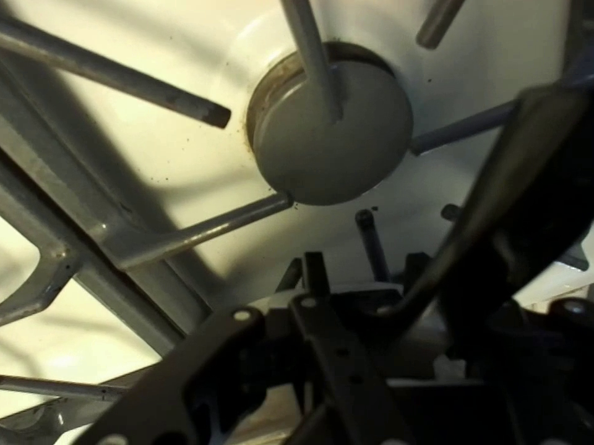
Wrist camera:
From the lens, pixel (63,78) is about 18 cm away.
Comparing pixel (295,100) and pixel (132,143), the smaller distance from the camera belongs to pixel (295,100).
Pixel (132,143) and pixel (63,78) are 4 cm apart.
The depth of pixel (142,49) is 18 cm.
From where the picture was taken, pixel (380,64) is about 18 cm away.
From the lens, pixel (108,17) is about 17 cm away.
